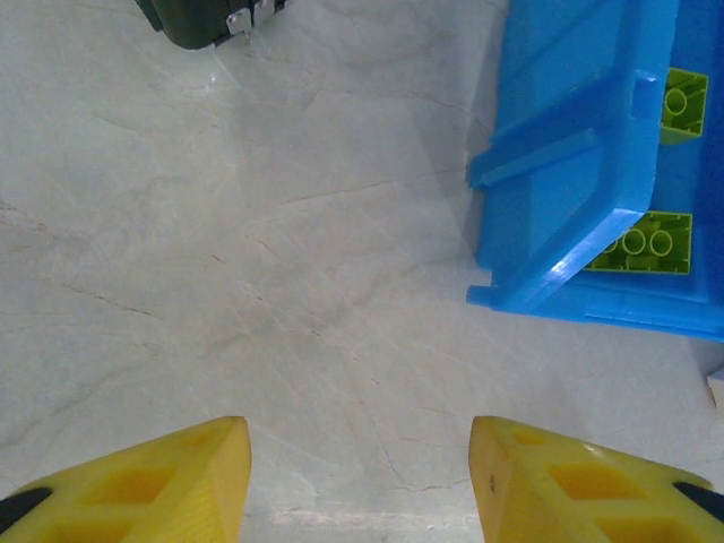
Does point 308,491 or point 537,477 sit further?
point 308,491

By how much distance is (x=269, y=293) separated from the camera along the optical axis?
21.5cm

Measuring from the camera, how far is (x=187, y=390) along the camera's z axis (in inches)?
8.22

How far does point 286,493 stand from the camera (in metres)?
0.218

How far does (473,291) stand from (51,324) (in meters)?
0.191

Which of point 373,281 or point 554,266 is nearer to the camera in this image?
point 554,266

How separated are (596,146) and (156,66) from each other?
188 mm

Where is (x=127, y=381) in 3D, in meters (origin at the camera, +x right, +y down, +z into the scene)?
(-0.106, 0.050, 0.204)

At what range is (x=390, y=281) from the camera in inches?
8.87

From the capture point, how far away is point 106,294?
0.202 metres

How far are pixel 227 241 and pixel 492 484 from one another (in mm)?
165

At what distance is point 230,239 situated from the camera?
21.1cm

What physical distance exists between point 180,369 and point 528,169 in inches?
6.89

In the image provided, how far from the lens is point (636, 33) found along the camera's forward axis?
0.405 feet

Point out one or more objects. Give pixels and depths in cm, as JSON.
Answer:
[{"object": "tray", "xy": [566, 170], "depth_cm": 15.0}, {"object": "silver latch", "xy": [239, 22], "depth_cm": 18.3}]

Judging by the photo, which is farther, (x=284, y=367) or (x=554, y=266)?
(x=284, y=367)

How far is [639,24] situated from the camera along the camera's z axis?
0.403 ft

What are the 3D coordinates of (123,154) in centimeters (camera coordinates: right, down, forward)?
(-10.6, -5.4, 20.2)
